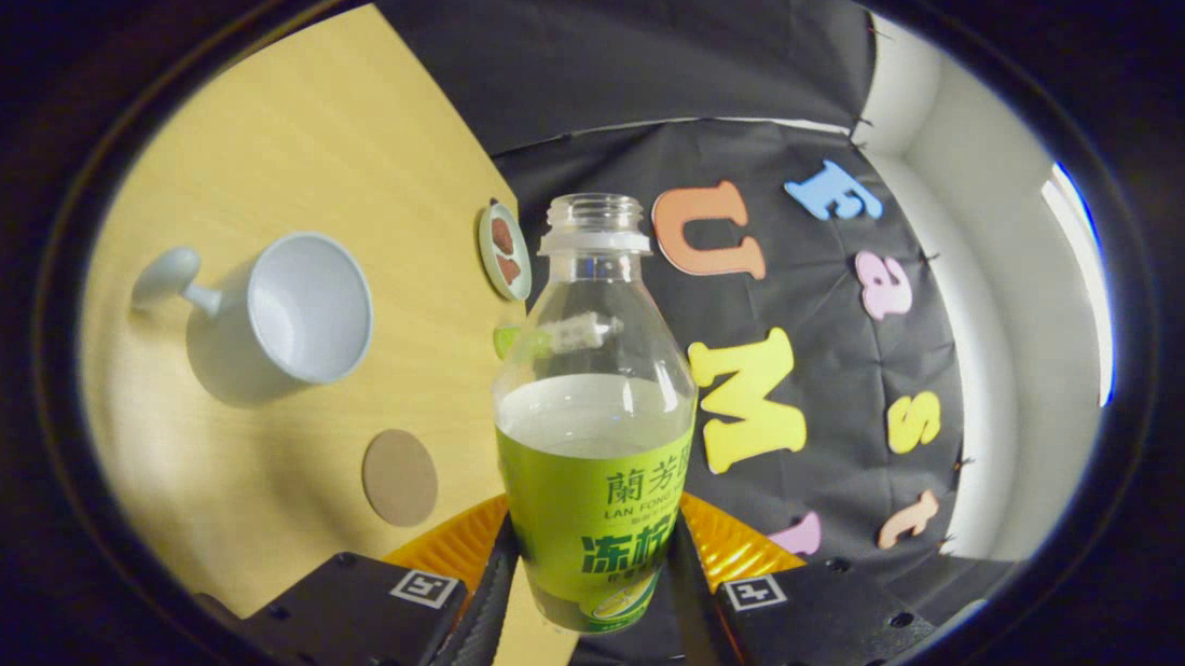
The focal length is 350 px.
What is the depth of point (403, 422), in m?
0.318
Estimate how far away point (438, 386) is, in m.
0.406
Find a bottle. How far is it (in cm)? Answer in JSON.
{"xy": [596, 391], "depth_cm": 8.8}
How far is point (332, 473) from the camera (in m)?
0.196
